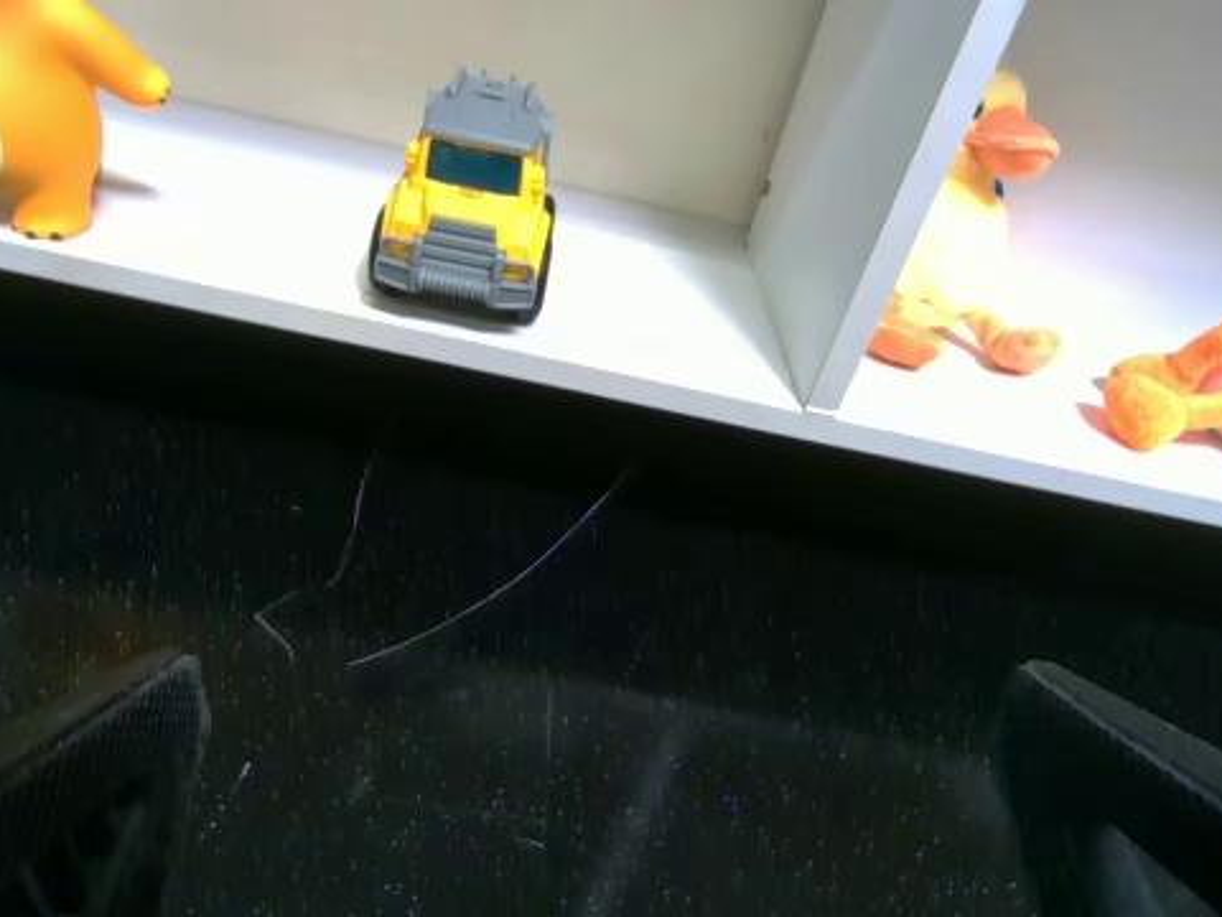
Determine the length of the truck. Report lengths in inches. 3.1 inches
Quick check: width of the truck? Report lengths in inches. 2.1 inches
Which sits further from the lens, the truck or the yellow duck @ (955, 276)? The yellow duck
